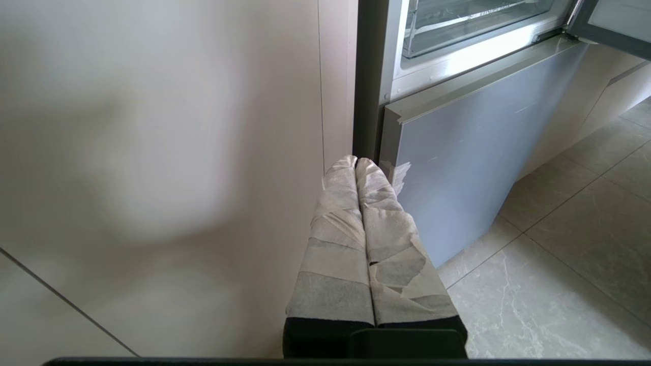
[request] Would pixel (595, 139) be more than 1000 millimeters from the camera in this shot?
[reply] Yep
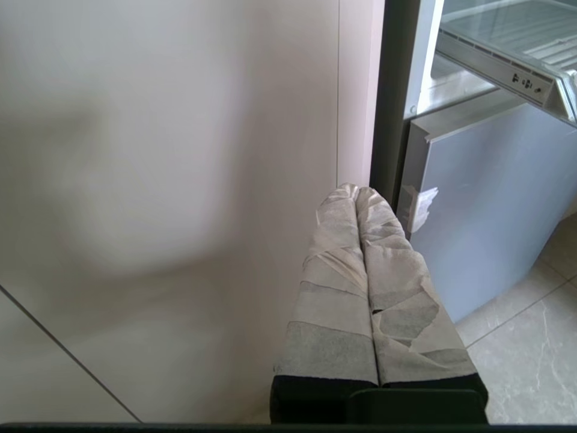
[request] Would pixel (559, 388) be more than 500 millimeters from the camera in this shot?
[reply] Yep
